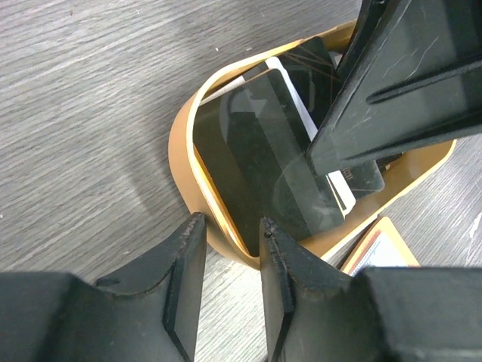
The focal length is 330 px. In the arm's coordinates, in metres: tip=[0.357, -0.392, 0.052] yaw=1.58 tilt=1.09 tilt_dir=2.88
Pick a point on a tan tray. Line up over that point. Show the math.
Tan tray: pixel (409, 170)
Where the gripper would land: (231, 221)
Offset right in the picture ≈ 0.126 m
Offset up in the picture ≈ 0.033 m
Picture right, in the arm's axes = (cos(yaw), sin(yaw)) = (cos(1.58), sin(1.58)) = (-0.009, 1.000)
Picture up, in the arm's axes = (-sin(yaw), cos(yaw)) = (-1.000, -0.009)
Move = offset right × picture right + offset up × picture up = 0.126 × (-0.009, 1.000) + 0.033 × (-1.000, -0.009) = (-0.034, 0.126) m
Goal = tip + move = (0.357, -0.392) + (-0.034, 0.126) = (0.323, -0.266) m
Distance to move = √((-0.034)² + 0.126²) = 0.131 m
Already lined up (within 0.02 m)? 0.131 ≥ 0.02, so no
